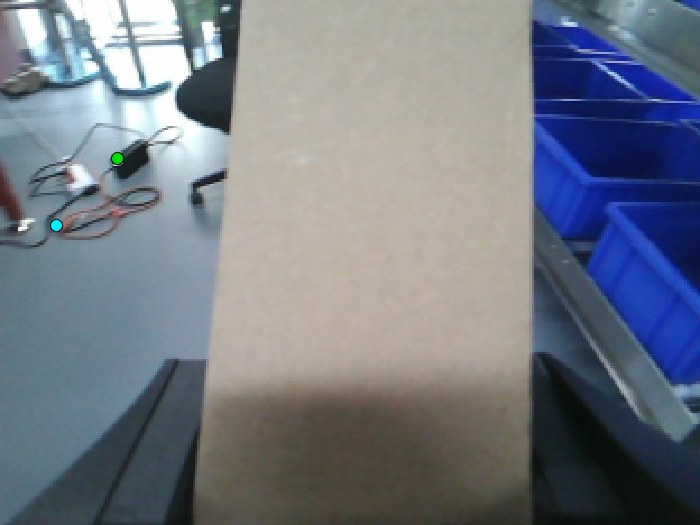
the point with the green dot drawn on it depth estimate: 2030 mm
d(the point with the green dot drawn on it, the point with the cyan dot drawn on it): 349 mm
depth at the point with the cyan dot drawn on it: 1830 mm
